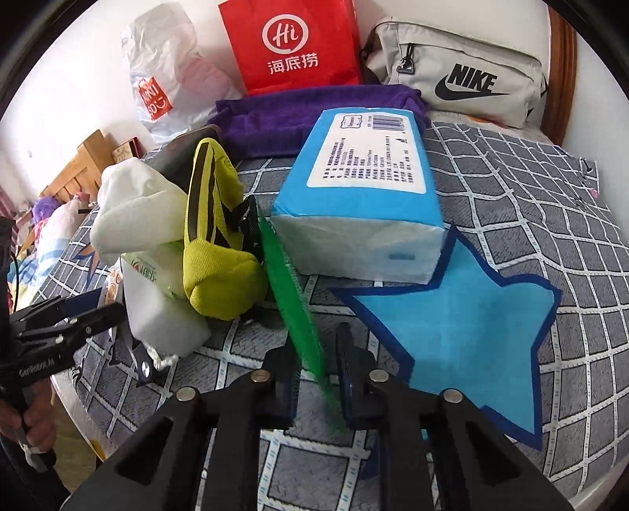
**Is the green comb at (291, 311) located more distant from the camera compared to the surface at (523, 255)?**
No

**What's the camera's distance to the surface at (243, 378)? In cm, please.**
7.8

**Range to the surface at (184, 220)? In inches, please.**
4.0

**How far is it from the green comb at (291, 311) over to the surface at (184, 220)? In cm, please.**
6.8

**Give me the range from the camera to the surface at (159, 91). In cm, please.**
29.5

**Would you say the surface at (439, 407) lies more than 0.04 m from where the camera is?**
Yes

